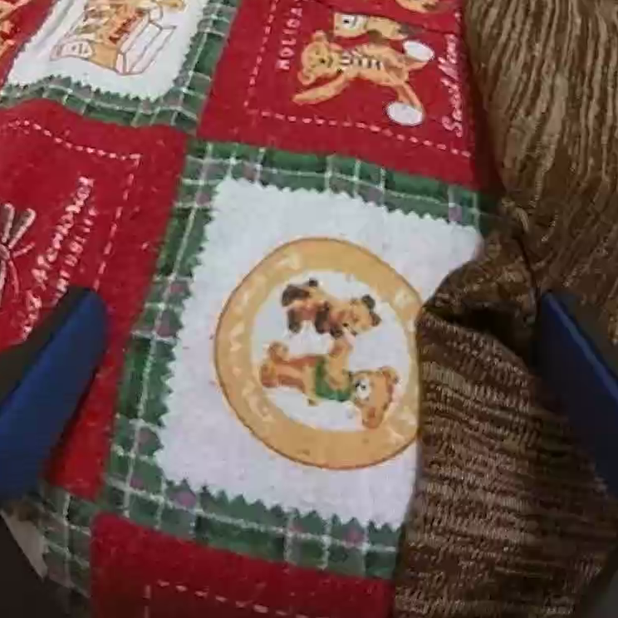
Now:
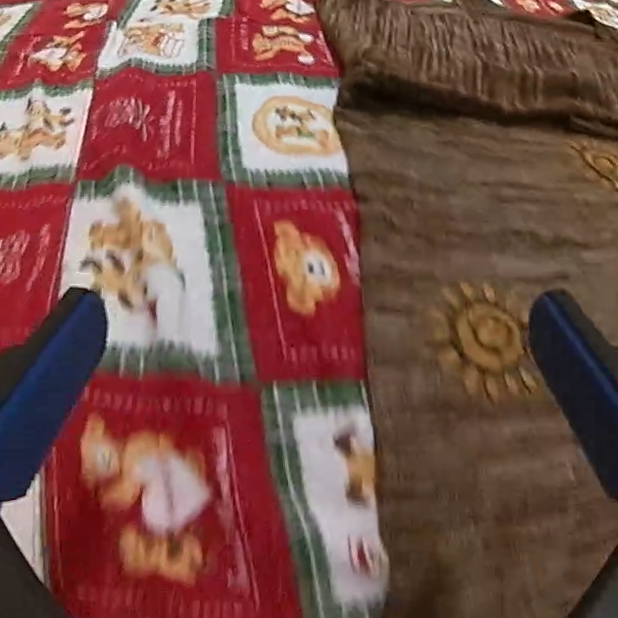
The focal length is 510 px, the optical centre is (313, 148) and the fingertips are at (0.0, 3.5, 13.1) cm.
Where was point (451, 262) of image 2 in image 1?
out of view
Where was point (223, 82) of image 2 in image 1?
[199, 168]
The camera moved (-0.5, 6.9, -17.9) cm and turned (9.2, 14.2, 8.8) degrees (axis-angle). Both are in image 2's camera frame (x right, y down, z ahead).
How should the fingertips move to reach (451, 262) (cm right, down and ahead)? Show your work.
Match in image 1: out of view, so can't triangulate
Depth by eye: about 20.8 cm
Right of the camera: about 5.9 cm
Down from the camera: about 4.9 cm
Offset = (right, down, depth) - fingertips = (5.9, 4.9, 20.8) - (0.0, 3.5, 13.1) = (5.9, 1.4, 7.7) cm
Between the fingers? no
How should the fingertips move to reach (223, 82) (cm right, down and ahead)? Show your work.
Match in image 1: (199, 168)
Lens distortion: small
With the camera's turn undone = (199, 168) rotated by (-9.2, -14.2, -8.8) degrees = (63, 287)
Parallax in y = 287 - 82 = 205 px
Pixels from centre = 287 - 148 = 139 px
Depth = (focal length * move down - pixels from centre * move ahead) / parallax = (510 * 6.9 - 139 * (-17.9)) / 205 = (3519 - (-2488.1)) / 205 = 6007.1 / 205 = 29.3 cm
Right of the camera: about -5.3 cm
Down from the camera: about -3.9 cm
Offset = (right, down, depth) - fingertips = (-5.3, -3.9, 29.3) - (0.0, 3.5, 13.1) = (-5.3, -7.4, 16.2) cm
Between the fingers? no
